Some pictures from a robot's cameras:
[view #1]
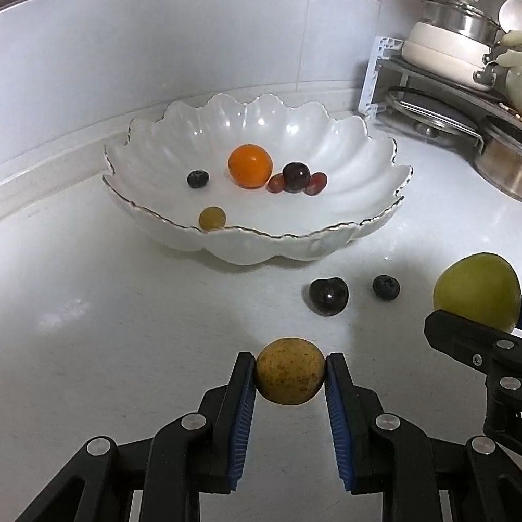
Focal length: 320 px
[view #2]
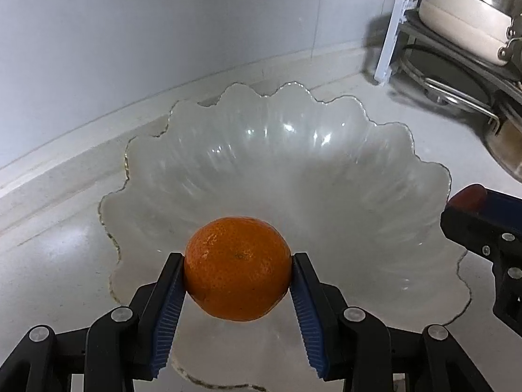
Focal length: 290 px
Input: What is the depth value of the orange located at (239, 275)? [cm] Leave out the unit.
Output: 10.1
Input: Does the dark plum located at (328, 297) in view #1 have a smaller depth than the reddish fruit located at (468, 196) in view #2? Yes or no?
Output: no
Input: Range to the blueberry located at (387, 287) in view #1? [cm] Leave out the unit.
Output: 24.4
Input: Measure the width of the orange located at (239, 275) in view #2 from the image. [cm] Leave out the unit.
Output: 4.2
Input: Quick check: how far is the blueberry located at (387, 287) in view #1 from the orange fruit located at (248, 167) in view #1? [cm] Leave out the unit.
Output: 17.3
